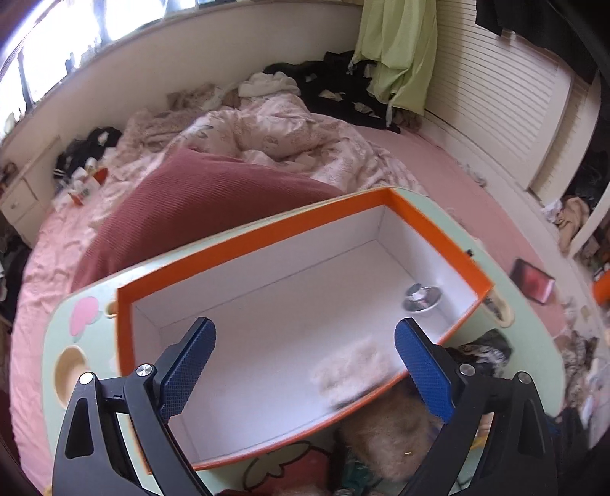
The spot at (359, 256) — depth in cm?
The spot at (359, 256) is at a depth of 21.8 centimeters.

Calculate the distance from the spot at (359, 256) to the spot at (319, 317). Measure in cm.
Straight-line distance, the spot at (359, 256) to the spot at (319, 317): 7.2 centimeters.

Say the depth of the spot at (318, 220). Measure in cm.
From the viewpoint of this photo, the spot at (318, 220) is 17.8 centimeters away.

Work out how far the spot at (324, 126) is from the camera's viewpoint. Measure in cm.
The spot at (324, 126) has a depth from the camera of 65.8 centimeters.

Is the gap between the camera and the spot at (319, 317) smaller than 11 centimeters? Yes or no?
No.

